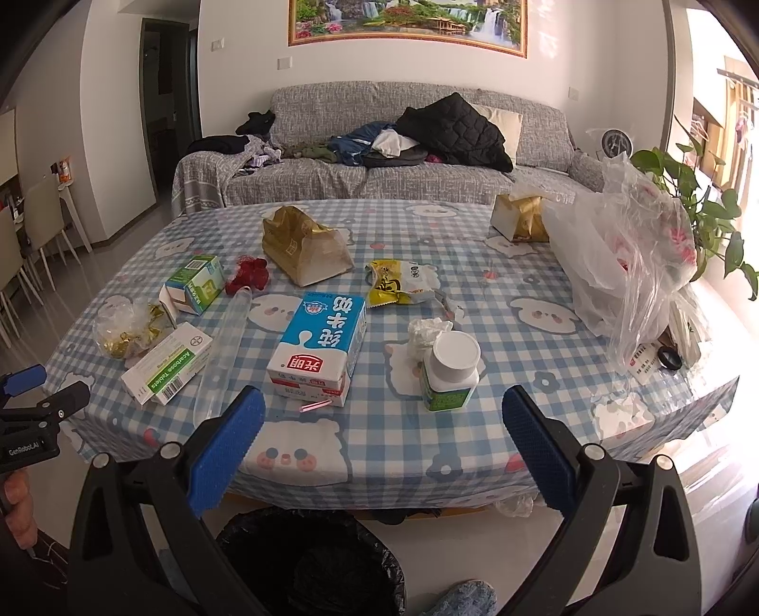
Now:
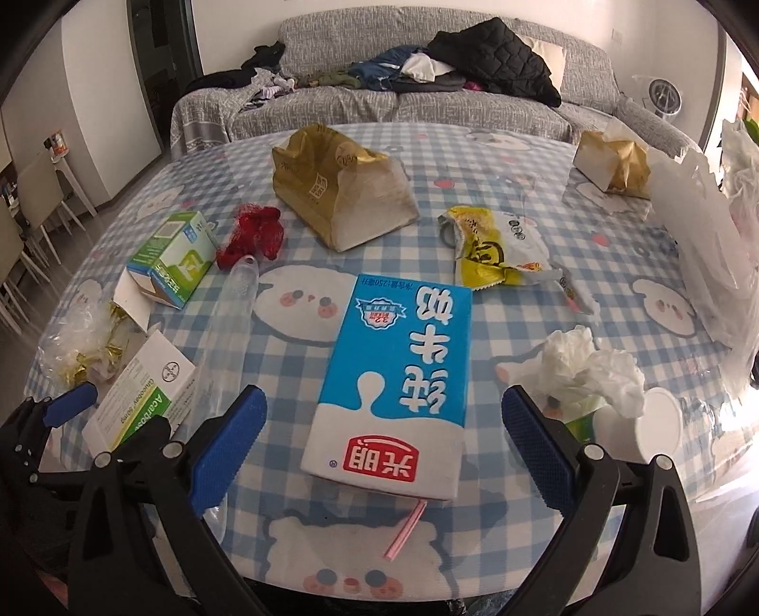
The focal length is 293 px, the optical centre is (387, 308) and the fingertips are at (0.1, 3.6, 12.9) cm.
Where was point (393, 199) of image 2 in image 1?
[334, 255]
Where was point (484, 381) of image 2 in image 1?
[376, 352]
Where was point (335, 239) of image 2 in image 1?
[299, 279]
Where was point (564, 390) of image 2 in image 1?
[420, 352]
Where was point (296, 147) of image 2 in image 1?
[279, 220]
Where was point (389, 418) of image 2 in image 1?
[311, 348]
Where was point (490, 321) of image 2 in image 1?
[386, 323]
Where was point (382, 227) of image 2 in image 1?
[328, 273]
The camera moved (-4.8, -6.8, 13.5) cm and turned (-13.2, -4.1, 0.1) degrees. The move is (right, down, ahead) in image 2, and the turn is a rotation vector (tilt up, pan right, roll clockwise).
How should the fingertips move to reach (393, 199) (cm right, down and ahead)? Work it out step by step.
Match in image 1: (334, 255)
Lens distortion: small
Corrected for the turn = (334, 255) rotated by (13.2, 4.1, -0.1) degrees = (352, 182)
Parallax in x = 352 - 393 = -41 px
Pixels from centre = 352 - 387 = -35 px
Depth = (focal length * move right - pixels from centre * move ahead) / parallax = (293 * (-4.8) - (-35) * 13.5) / (-41) = (-1406.4 - (-472.5)) / (-41) = -933.9 / (-41) = 22.8 cm
Right of the camera: about 0.5 cm
Down from the camera: about -9.0 cm
From the fingertips = (right, down, depth) - fingertips = (0.5, -9.0, 22.8) - (0.1, 3.6, 12.9) = (0.4, -12.6, 9.9) cm
Between the fingers? no
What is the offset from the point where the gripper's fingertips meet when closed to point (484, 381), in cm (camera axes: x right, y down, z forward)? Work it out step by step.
Match in image 1: (376, 352)
Lens distortion: small
Corrected for the turn = (376, 352) rotated by (13.2, 4.1, -0.1) degrees = (397, 284)
Parallax in y = 284 - 381 = -97 px
Pixels from centre = 284 - 308 = -24 px
Depth = (focal length * move down - pixels from centre * move ahead) / parallax = (293 * (-6.8) - (-24) * 13.5) / (-97) = (-1992.4 - (-324)) / (-97) = -1668.4 / (-97) = 17.2 cm
Right of the camera: about 6.0 cm
Down from the camera: about 4.6 cm
From the fingertips = (right, down, depth) - fingertips = (6.0, 4.6, 17.2) - (0.1, 3.6, 12.9) = (5.9, 1.0, 4.3) cm
Between the fingers? no
